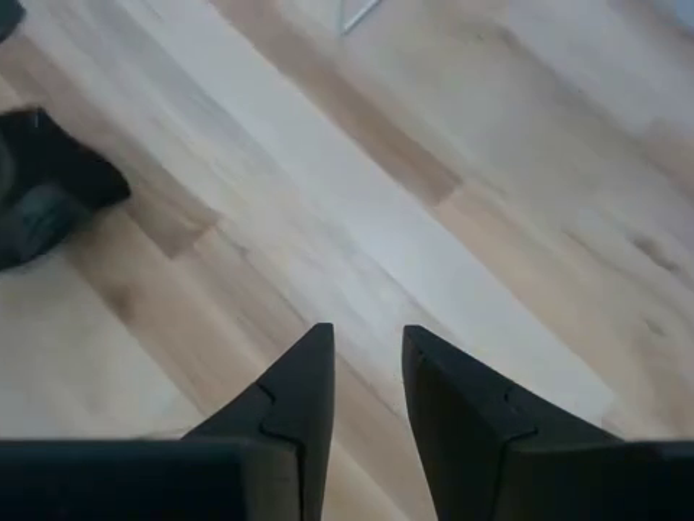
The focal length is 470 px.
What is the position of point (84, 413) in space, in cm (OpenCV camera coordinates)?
(-14.1, 8.2, 24.3)

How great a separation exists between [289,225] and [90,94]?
152mm

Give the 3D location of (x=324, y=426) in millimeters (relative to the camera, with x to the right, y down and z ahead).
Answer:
(-4, 29, 82)

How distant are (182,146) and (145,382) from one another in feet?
0.458

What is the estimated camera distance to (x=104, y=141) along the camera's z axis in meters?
0.278

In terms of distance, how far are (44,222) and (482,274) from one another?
242 mm

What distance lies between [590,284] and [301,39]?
0.234 meters

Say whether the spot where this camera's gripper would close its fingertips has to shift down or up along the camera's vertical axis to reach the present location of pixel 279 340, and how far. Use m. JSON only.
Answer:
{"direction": "down", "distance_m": 0.026}

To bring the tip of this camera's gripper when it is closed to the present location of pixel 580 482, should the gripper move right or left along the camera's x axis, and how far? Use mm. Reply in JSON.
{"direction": "right", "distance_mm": 18}

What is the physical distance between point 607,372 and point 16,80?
39.5 cm

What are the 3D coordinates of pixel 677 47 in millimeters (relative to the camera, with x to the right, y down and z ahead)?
(218, -141, 321)

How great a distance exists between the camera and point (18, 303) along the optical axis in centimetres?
25.3

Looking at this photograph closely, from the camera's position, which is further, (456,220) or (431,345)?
(456,220)

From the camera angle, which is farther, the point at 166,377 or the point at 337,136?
the point at 337,136

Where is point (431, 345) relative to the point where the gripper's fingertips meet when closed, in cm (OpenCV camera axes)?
(1.2, -0.2, -1.6)

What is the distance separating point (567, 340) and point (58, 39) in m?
0.363

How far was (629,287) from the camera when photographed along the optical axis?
0.922 feet

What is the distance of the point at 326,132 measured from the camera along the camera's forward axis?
0.290 metres

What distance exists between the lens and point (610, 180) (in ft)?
0.970

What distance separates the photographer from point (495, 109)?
0.302 metres

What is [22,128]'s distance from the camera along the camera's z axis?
0.237 metres

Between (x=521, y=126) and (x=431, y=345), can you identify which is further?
(x=521, y=126)

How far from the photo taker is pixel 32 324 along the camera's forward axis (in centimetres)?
25.1

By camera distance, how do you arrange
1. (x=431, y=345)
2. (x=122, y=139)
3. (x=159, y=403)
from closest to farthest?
(x=431, y=345) < (x=159, y=403) < (x=122, y=139)

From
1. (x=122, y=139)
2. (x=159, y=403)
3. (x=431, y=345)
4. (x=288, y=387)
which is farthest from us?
(x=122, y=139)

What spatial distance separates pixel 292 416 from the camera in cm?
6.4

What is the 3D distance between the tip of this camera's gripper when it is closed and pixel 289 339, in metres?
0.157
